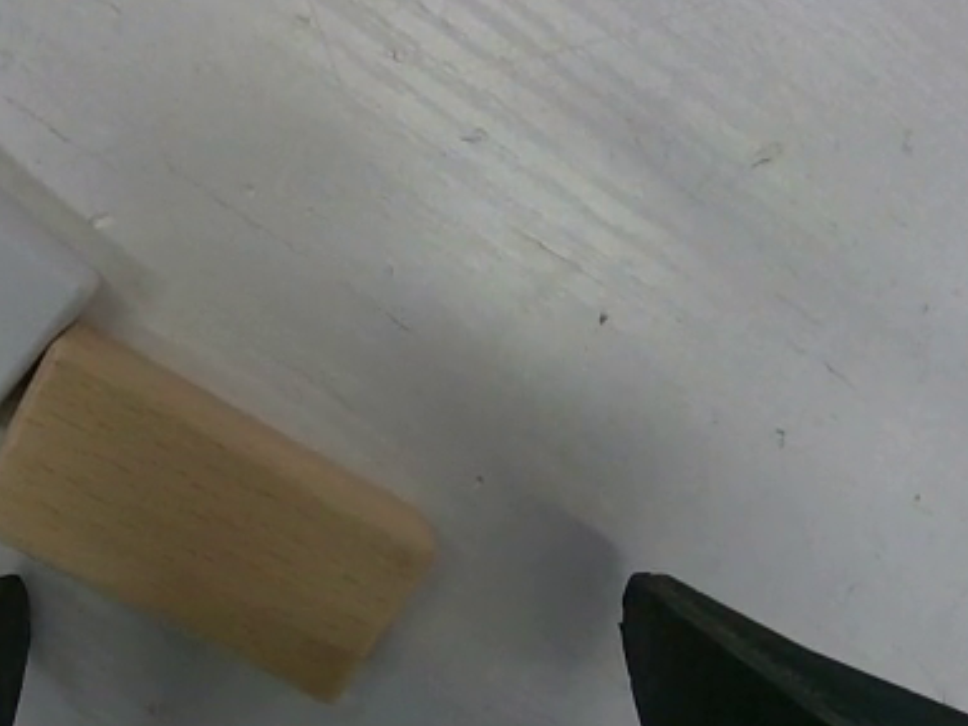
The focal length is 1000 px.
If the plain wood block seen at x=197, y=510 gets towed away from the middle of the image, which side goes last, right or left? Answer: right
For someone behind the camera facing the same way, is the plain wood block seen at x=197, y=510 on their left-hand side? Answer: yes
